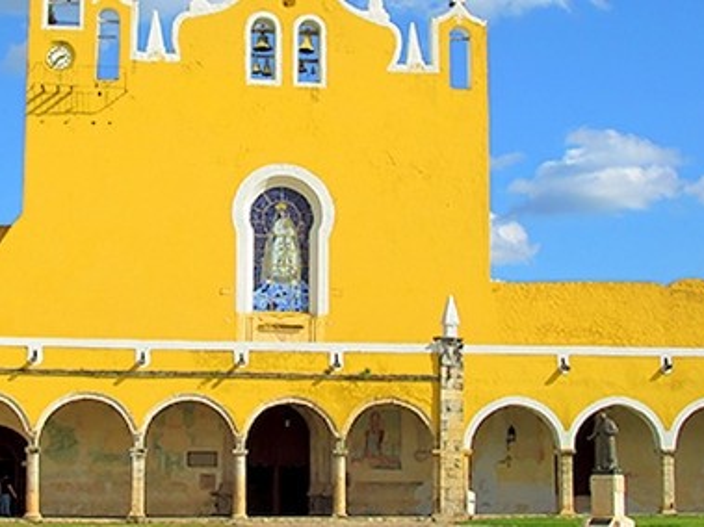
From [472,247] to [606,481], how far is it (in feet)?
32.1

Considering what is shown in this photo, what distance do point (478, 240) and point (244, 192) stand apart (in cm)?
486

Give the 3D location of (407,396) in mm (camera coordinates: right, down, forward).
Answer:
(1042, 2486, 31544)

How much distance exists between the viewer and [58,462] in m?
32.1

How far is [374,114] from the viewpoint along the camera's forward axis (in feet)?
113

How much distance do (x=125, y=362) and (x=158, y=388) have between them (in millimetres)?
781

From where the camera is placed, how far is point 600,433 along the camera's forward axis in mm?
25641

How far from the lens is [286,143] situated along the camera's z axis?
34.0 metres

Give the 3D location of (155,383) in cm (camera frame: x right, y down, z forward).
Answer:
(-363, 221, 3090)

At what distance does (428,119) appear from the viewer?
3455cm

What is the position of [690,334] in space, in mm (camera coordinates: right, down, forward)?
(7054, 1493, 35410)

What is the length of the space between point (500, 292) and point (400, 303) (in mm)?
2273

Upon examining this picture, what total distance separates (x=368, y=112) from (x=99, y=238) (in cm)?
608

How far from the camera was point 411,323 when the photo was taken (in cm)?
3375

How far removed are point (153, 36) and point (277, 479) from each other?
930cm

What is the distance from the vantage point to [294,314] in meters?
33.7

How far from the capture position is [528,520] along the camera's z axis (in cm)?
3062

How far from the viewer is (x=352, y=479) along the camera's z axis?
32.7 meters
